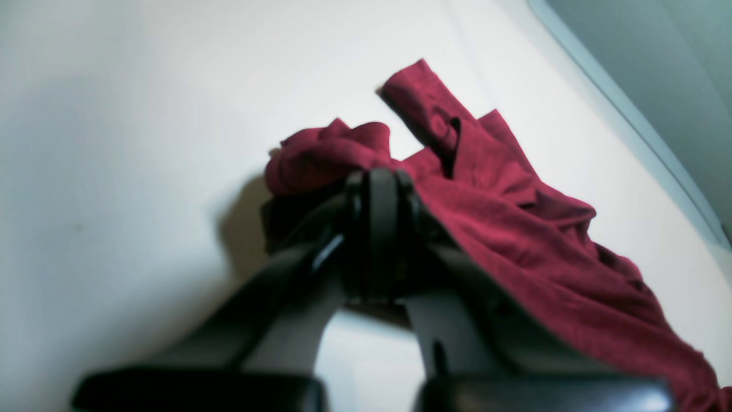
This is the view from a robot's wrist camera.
Prompt: Please report how much more distance separates the camera from the surface at <500, 220> than from the surface at <457, 270>.
Response: about 15.1 centimeters

Prompt: I'd like the distance from the camera to the surface at <619, 58>.
Response: about 44.6 centimeters

Prompt: Check: the surface at <694, 318> nearer than 20 centimeters to camera?
Response: no

Prompt: Distance from camera: which is greater, the surface at <513, 126> or the surface at <329, 243>?
Response: the surface at <513, 126>

Prompt: Need depth of the surface at <365, 115> from the camera.
Response: about 21.2 centimeters

